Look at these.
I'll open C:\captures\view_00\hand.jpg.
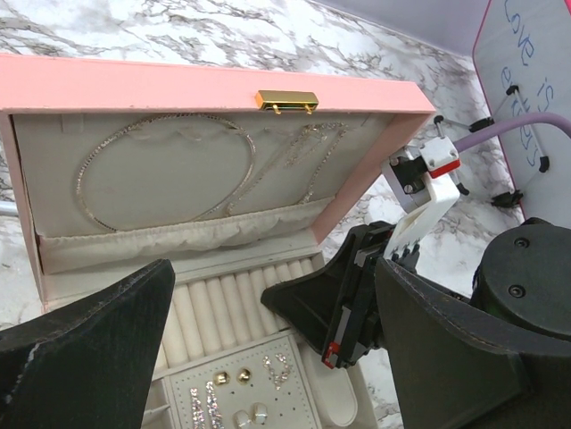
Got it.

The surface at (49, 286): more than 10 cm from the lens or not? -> Yes.
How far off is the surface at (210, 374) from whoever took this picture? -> 28.5 cm.
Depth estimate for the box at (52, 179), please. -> 18.6 cm.
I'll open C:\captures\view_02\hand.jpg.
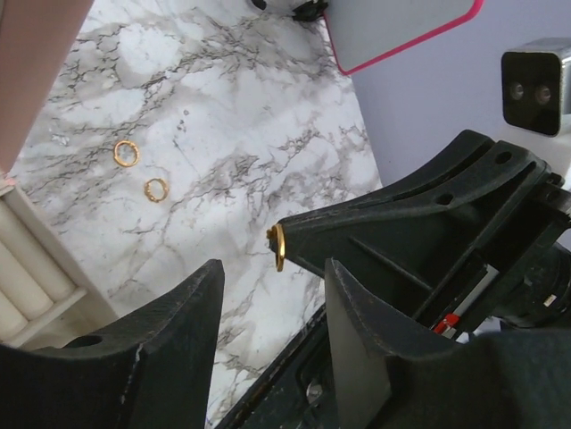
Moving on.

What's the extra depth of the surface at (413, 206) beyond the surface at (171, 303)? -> 7.8 cm.
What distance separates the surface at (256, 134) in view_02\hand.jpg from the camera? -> 44.5 cm.
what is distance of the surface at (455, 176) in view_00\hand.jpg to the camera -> 63.9 cm.
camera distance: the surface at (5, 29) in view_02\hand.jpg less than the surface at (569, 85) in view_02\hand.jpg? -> Yes.
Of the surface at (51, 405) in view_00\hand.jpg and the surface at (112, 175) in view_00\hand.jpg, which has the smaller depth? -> The surface at (51, 405) in view_00\hand.jpg.
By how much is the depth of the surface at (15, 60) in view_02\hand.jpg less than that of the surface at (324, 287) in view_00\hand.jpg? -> 16.5 cm.
